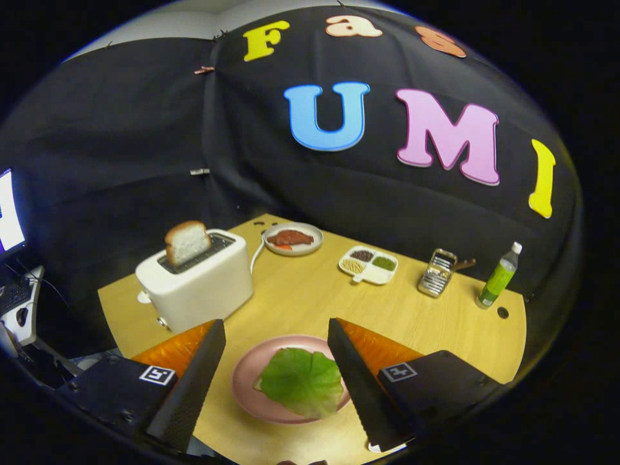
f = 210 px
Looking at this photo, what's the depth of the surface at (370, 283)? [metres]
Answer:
0.531
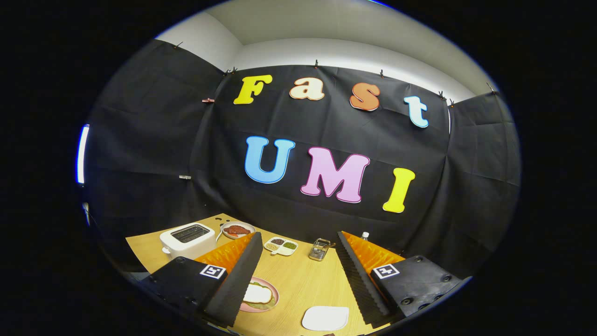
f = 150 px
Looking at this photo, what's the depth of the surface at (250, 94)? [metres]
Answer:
0.999
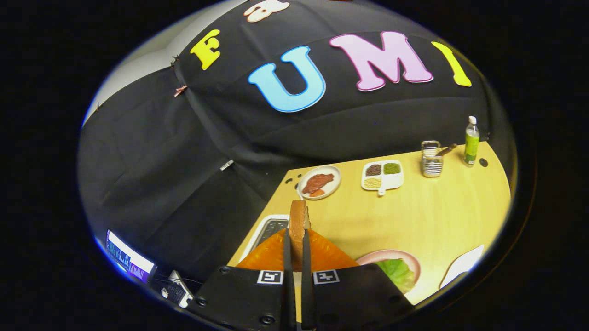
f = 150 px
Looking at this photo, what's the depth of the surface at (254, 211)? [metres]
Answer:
1.102
